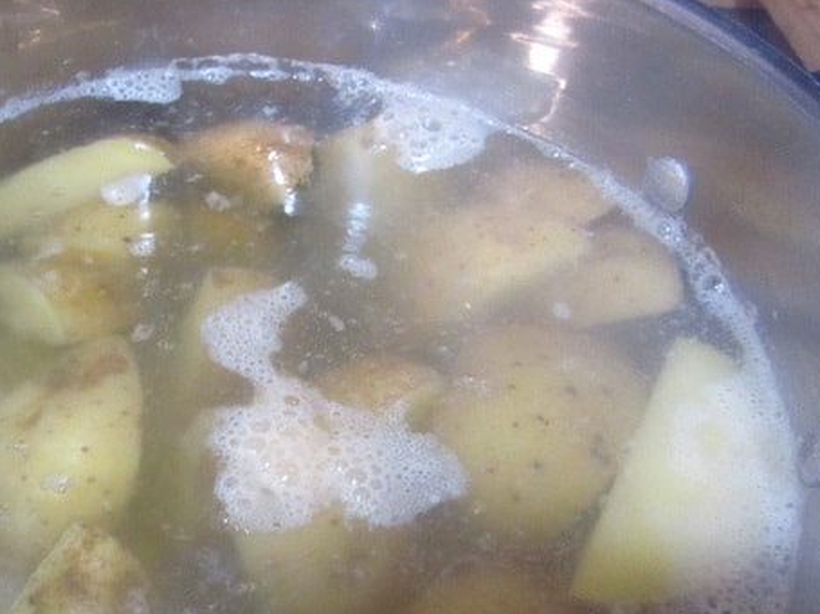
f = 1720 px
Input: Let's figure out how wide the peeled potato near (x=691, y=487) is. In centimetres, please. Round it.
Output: 3 cm
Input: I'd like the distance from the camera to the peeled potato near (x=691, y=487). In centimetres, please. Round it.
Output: 34 cm
